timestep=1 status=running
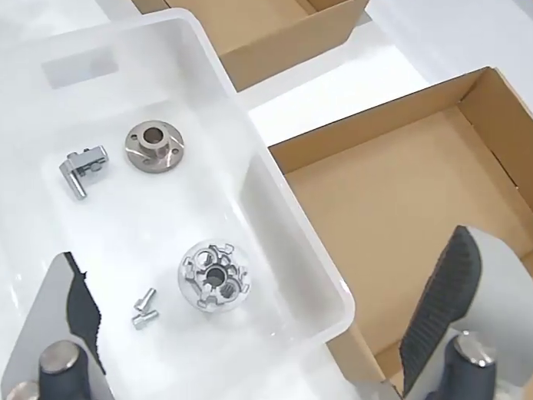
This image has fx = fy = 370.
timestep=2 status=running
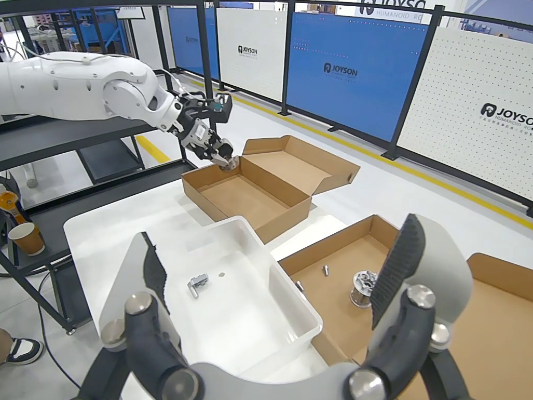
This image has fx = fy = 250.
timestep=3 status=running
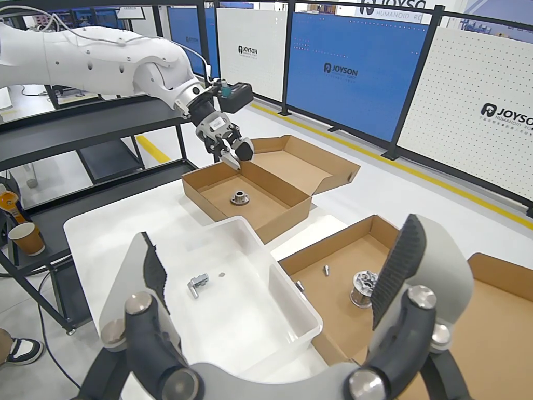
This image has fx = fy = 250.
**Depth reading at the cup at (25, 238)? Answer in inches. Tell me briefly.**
It's about 28.2 in away.

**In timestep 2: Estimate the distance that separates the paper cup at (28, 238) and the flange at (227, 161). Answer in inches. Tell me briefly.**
Estimated: 26.4 in.

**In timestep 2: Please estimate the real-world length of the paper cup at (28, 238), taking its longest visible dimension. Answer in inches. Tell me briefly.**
That's around 4.3 in.

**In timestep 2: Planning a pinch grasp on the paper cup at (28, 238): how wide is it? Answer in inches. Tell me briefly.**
Close to 3.1 in.

